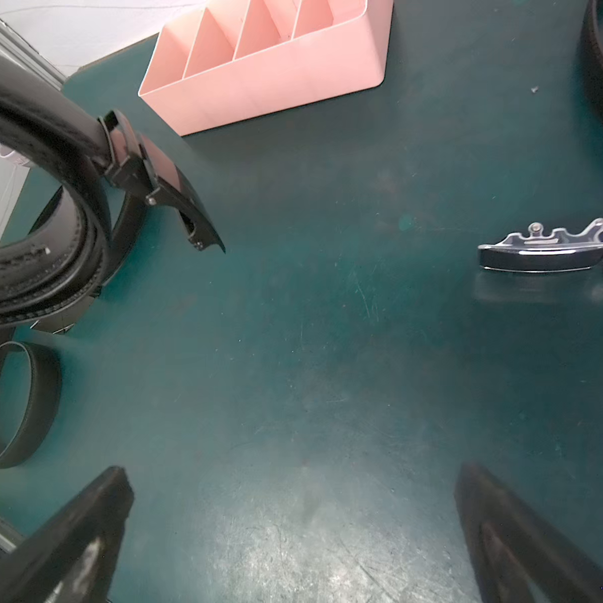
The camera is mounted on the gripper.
On which side of the pink storage roll, right or left as the camera sees it, should a brace go so it doesn't tip when the gripper pushes it sideways? Left
Suppose the picture were reflected as in a mirror. Where would the pink storage roll sit relative to the gripper, left or right? Right
